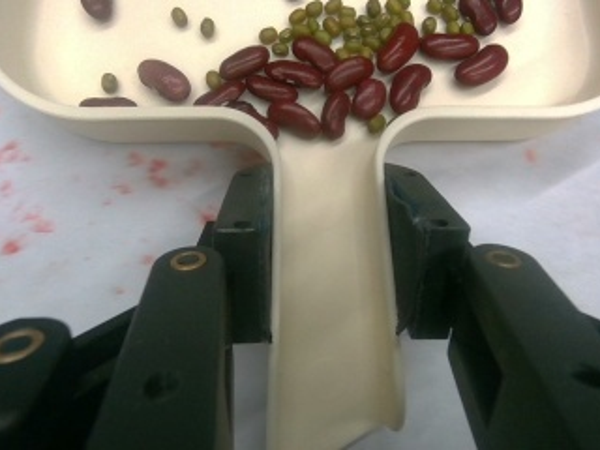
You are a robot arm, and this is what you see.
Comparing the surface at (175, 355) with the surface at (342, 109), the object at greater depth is the surface at (342, 109).
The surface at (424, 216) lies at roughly 7 centimeters from the camera.
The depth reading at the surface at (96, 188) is 11 centimeters.
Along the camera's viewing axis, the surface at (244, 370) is 9 centimeters out.
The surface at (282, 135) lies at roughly 11 centimeters from the camera.
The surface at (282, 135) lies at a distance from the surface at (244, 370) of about 6 centimeters.
